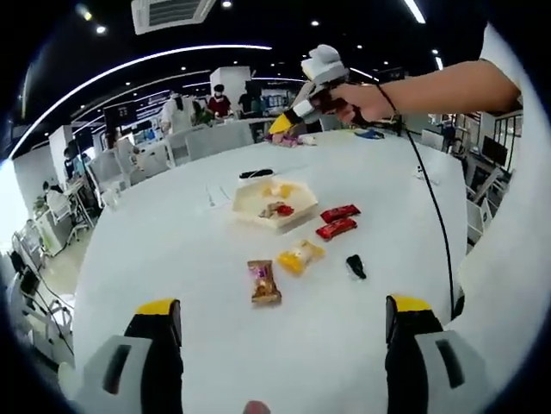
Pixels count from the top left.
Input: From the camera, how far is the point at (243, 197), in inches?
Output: About 19.2 in from the camera.
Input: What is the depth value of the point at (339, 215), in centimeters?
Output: Around 43.8 cm.
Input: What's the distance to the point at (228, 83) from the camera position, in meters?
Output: 4.338 m, roughly.
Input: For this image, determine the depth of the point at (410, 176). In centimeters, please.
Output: 80.3 cm from the camera.
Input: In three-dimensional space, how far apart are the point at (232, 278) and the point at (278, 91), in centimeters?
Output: approx 599.3 cm
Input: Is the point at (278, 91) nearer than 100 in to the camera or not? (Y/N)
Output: N.
